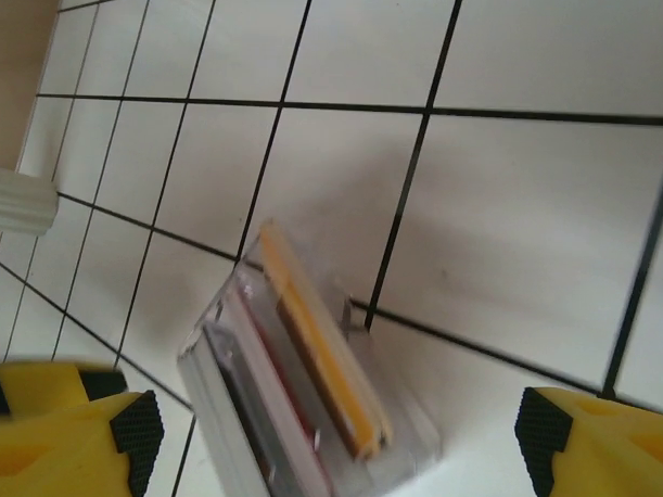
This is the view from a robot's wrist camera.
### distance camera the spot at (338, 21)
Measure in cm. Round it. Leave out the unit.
25

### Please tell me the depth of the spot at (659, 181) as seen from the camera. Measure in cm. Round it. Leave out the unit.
15

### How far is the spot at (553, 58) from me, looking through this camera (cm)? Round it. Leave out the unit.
18

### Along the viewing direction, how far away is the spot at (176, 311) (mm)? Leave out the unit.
294

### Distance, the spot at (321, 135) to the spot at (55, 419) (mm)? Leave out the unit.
198

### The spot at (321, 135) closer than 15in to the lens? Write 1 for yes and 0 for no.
1

